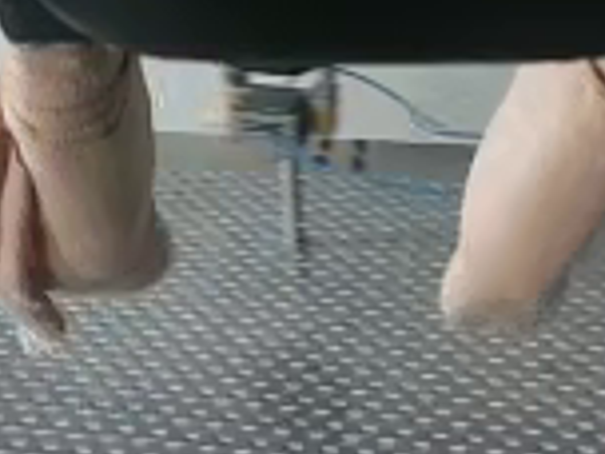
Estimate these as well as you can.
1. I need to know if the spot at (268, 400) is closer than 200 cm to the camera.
Yes.
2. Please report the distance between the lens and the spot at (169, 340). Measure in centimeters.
Close to 78.1 cm.
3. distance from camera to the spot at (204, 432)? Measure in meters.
Somewhere near 0.707 m.
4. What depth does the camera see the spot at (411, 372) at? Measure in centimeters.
Depth: 75.0 cm.
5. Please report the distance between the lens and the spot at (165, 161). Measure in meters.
Somewhere near 0.980 m.
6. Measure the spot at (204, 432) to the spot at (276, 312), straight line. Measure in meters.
Somewhere around 0.121 m.
